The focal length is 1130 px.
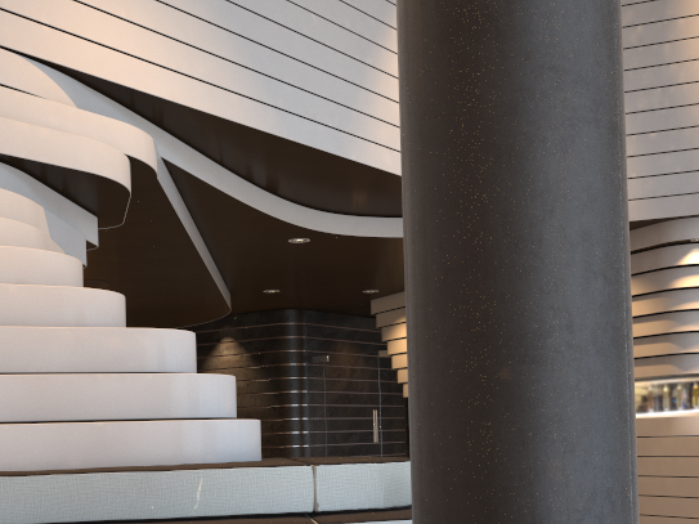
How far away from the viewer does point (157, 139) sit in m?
6.86

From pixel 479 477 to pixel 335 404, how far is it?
1315cm

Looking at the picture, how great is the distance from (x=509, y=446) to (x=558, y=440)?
7 cm

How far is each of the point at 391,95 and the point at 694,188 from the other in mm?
2753

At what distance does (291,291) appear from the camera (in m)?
13.3

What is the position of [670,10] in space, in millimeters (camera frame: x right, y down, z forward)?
(2602, -2014, 9782)

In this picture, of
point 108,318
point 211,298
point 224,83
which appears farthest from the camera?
point 211,298

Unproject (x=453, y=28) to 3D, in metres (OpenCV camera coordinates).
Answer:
(0.16, -0.36, 1.87)

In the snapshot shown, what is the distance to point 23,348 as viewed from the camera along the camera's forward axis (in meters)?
4.09

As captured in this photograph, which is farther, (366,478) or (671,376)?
(671,376)

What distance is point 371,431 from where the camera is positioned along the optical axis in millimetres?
14413

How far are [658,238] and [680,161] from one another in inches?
26.0

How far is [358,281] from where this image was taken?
1269 centimetres

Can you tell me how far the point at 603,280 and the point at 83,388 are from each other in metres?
2.67

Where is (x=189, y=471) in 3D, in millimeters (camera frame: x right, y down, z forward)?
(-526, 689, 3674)

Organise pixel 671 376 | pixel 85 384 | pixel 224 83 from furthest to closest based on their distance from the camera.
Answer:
pixel 671 376, pixel 224 83, pixel 85 384

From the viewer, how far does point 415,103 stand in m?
1.93

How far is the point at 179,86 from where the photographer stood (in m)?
6.50

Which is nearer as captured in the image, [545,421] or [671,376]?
[545,421]

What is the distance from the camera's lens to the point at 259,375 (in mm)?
15057

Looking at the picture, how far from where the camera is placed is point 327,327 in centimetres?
1502

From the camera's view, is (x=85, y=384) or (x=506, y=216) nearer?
(x=506, y=216)

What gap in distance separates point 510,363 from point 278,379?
13.2m
